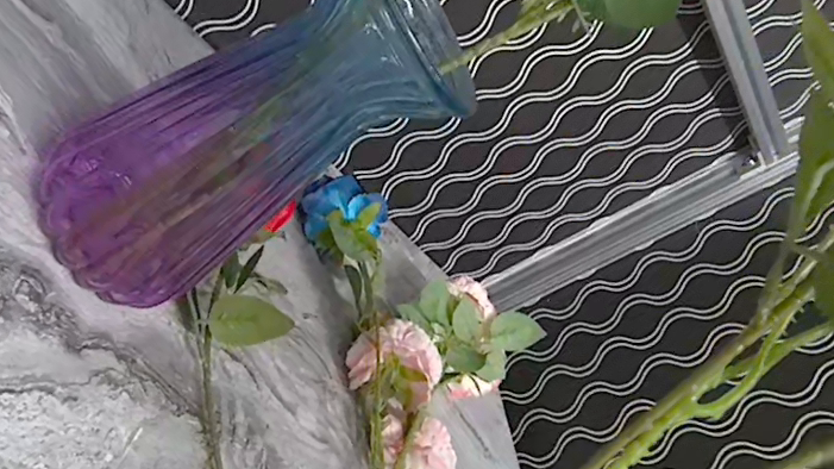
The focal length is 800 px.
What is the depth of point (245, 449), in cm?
49.4
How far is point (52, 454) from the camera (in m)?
0.367
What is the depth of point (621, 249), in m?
1.014
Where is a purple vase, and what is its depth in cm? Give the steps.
Position in the image: (161, 182)
Edges: (63, 262), (438, 5)
Size in pixels = √((438 - 63)² + (262 - 5)²) = 455 px
Actual size ≈ 22.9 cm
Depth = focal length · actual size / size in pixels = 800 · 22.9 / 455 = 40.3 cm
